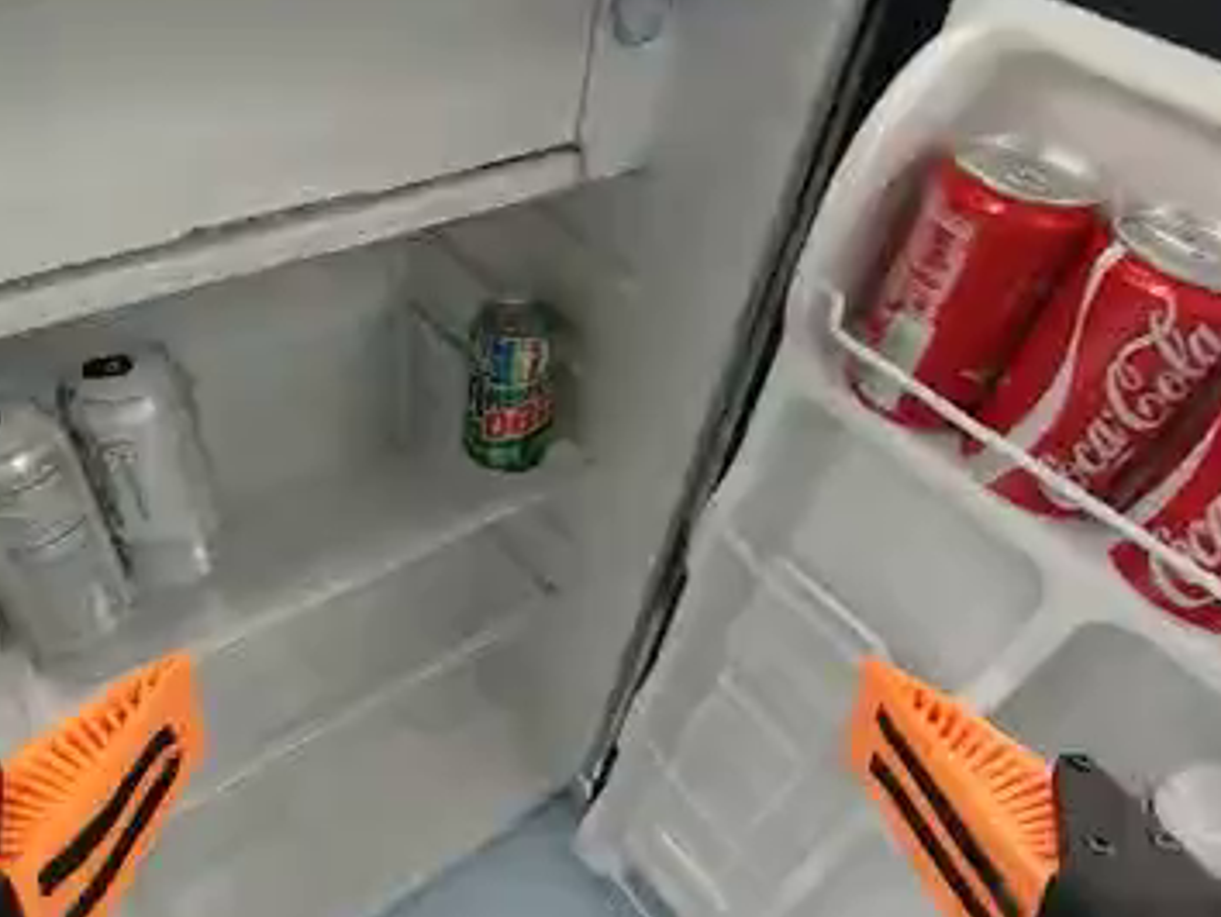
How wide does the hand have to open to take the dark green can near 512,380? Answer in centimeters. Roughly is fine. 6 cm
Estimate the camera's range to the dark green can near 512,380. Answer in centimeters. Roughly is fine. 55 cm
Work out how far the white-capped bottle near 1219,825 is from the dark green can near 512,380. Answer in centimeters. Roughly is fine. 41 cm
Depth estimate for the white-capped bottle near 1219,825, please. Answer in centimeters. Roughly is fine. 31 cm
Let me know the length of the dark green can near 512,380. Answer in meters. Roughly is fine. 0.12 m
